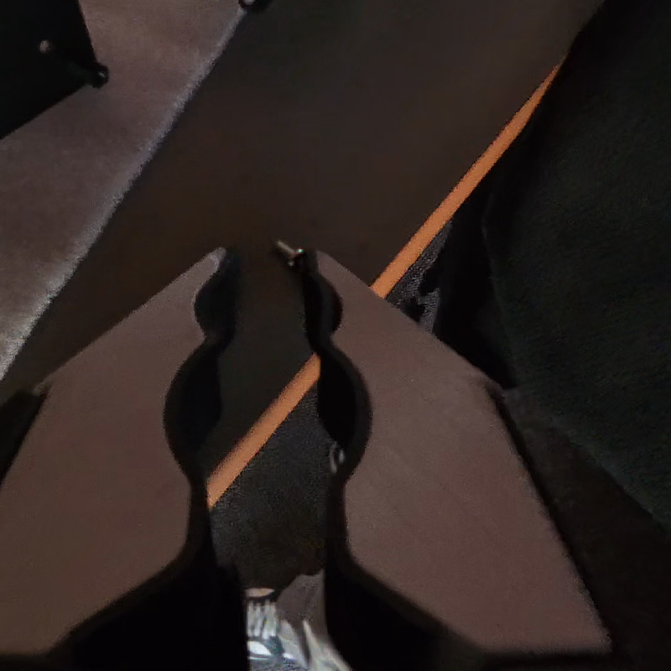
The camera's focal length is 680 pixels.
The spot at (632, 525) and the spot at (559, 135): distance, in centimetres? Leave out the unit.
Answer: 13.9
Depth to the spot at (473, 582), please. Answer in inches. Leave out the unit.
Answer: 2.8
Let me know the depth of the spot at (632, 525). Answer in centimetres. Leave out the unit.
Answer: 7.9
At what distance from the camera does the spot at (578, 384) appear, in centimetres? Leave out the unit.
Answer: 20.0
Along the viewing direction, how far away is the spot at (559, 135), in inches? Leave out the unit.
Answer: 7.5
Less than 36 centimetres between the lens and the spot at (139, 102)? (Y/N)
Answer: Y
